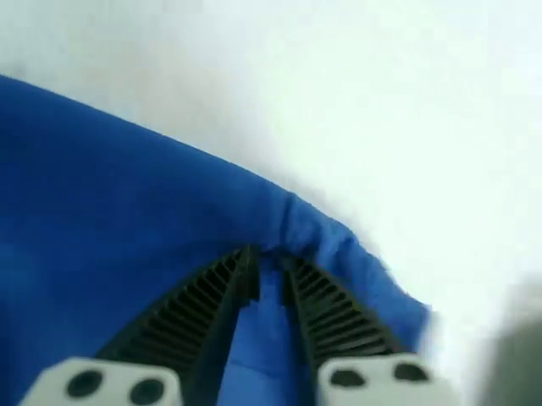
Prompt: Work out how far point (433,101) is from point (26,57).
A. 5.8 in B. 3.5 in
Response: A

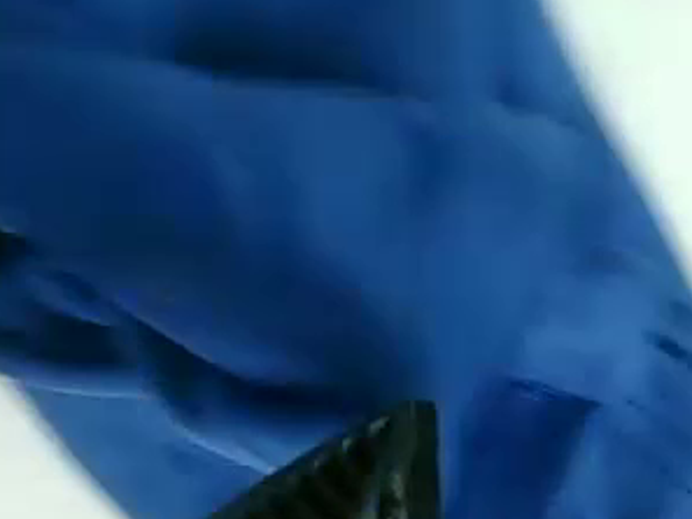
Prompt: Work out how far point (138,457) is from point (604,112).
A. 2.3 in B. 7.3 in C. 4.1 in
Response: C

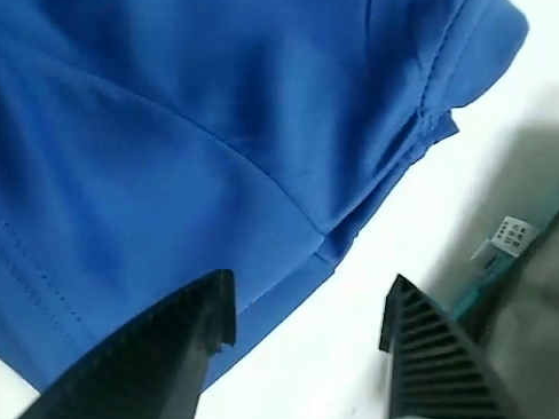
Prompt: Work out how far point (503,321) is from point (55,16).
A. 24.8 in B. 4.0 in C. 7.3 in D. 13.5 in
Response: C

